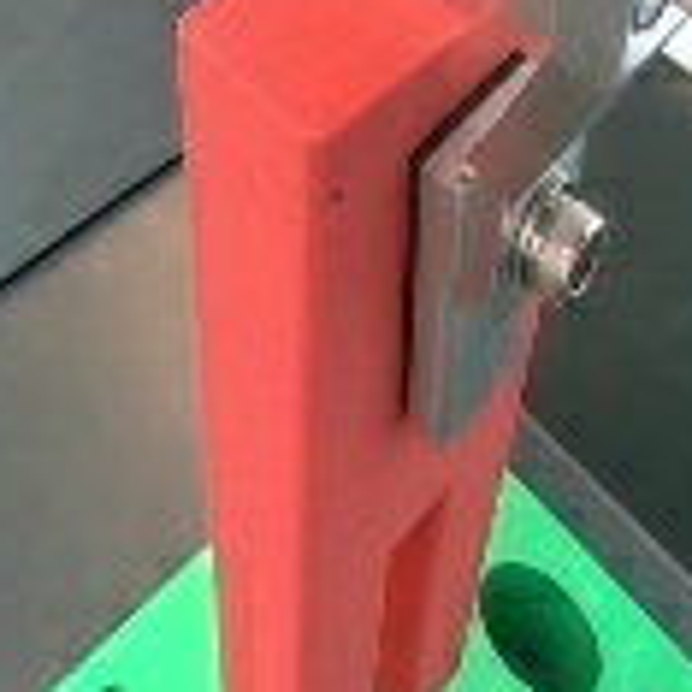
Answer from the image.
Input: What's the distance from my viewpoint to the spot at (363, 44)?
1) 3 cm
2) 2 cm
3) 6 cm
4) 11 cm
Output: 4) 11 cm
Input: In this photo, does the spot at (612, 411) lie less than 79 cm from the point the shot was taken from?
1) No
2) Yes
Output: 2) Yes
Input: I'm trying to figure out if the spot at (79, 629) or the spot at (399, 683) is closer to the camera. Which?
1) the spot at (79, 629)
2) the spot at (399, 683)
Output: 2) the spot at (399, 683)
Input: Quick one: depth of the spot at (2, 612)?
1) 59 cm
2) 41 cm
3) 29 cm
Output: 2) 41 cm
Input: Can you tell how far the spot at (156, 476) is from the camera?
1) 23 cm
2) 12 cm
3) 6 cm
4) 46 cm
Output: 4) 46 cm
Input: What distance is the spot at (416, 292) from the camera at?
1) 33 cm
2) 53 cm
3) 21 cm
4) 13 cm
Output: 4) 13 cm
